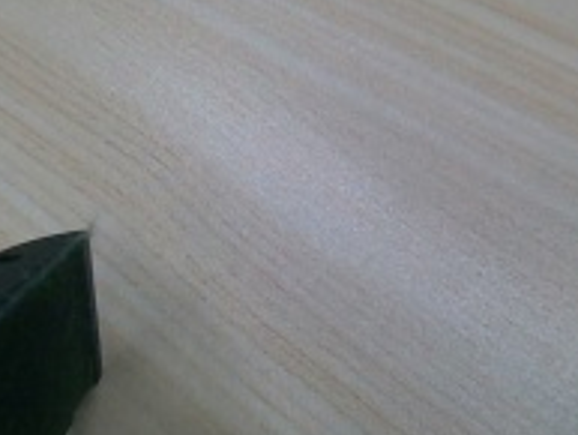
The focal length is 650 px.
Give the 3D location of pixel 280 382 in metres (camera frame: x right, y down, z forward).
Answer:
(-0.001, 0.024, 0.097)

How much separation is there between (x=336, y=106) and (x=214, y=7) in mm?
35

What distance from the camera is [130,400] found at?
98 mm

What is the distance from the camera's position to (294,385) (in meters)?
0.10

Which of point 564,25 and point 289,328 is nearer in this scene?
point 289,328

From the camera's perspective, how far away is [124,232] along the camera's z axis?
11.1cm

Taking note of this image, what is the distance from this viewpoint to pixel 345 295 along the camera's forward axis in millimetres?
103

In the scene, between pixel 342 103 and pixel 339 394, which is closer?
pixel 339 394

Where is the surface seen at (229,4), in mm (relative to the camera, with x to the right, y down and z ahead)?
(-12, -43, 131)

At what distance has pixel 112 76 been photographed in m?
0.12

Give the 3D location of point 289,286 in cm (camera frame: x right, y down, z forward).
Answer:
(0.0, 1.1, 10.4)

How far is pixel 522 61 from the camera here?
0.12 m

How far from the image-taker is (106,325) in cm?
10.4

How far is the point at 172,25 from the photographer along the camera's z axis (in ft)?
0.43

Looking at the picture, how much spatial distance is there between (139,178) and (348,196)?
3.6cm

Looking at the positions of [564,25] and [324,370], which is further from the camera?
[564,25]

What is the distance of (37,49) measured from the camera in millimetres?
130

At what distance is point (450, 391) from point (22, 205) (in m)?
0.08

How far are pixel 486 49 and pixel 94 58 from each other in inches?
2.96

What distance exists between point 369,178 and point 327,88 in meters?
0.02
